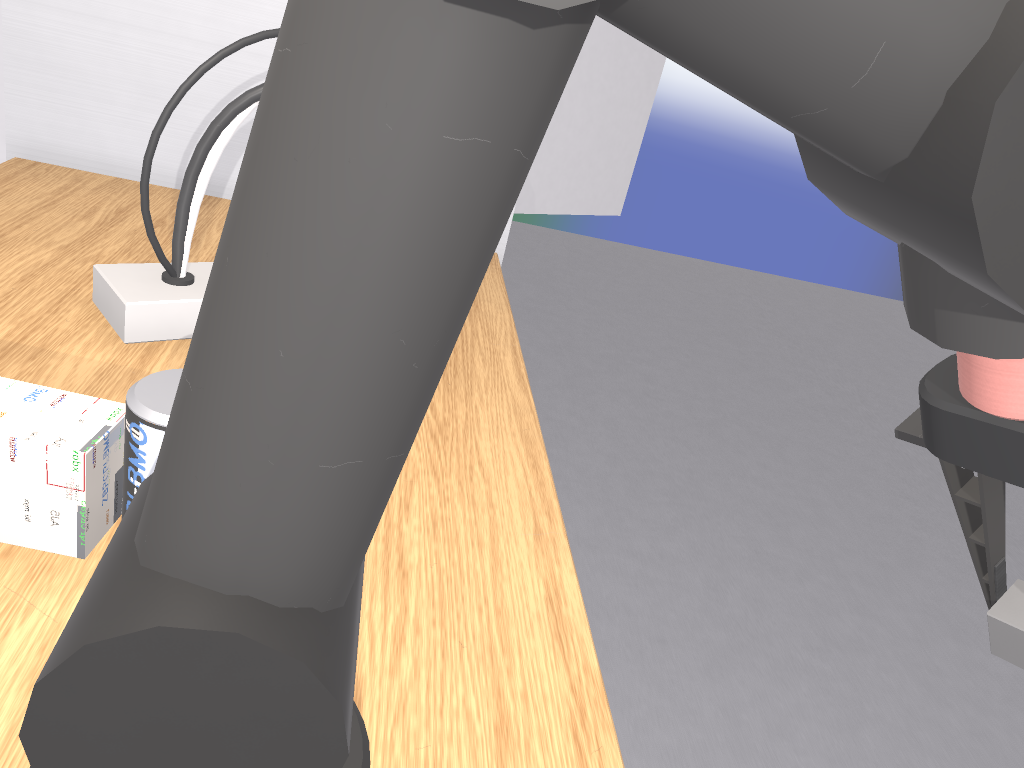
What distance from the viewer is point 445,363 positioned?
276 millimetres

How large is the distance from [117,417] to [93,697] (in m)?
0.270

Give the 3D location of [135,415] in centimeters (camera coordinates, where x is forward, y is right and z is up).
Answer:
(43.7, -20.1, -1.7)

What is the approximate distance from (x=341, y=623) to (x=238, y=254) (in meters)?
0.147

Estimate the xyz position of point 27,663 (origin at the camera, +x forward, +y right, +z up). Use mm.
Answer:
(422, -250, -144)

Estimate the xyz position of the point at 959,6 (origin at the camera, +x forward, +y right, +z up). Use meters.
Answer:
(0.213, 0.117, 0.098)

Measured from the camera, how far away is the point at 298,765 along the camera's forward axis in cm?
29.2

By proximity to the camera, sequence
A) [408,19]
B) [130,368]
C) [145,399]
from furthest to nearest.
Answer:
[130,368] > [145,399] > [408,19]

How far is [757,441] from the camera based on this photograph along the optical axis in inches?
111.90

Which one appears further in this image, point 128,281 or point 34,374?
point 128,281

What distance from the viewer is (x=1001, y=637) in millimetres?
387

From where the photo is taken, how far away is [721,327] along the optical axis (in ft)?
12.844

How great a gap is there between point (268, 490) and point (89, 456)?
0.267m

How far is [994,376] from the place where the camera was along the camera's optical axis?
0.991 feet

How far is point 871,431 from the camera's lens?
10.396 feet

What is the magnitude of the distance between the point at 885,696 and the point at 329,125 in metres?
1.955

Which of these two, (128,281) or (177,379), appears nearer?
(177,379)

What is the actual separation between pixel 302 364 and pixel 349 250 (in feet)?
0.126

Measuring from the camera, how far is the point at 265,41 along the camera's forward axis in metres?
1.119

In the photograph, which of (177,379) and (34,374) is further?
(34,374)

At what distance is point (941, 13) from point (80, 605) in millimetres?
328

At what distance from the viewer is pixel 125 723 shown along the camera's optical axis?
274mm

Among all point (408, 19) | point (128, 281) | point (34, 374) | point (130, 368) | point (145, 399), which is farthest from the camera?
point (128, 281)
